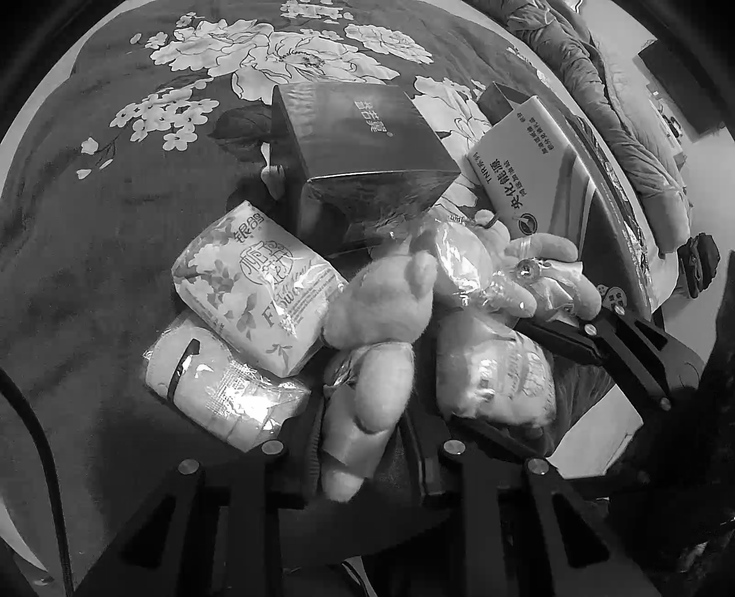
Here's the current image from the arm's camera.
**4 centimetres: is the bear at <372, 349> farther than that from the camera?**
Yes

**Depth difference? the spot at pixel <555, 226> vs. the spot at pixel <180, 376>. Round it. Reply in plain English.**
My estimate is 4 centimetres.

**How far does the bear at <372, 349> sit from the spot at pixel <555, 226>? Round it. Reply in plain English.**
I get 15 centimetres.

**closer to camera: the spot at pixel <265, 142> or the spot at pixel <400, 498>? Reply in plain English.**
The nearer one is the spot at pixel <400, 498>.

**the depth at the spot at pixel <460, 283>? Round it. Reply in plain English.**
Its depth is about 12 centimetres.

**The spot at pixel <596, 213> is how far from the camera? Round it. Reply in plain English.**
12 centimetres, roughly.

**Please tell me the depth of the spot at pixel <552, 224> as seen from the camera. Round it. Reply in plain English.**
15 centimetres.

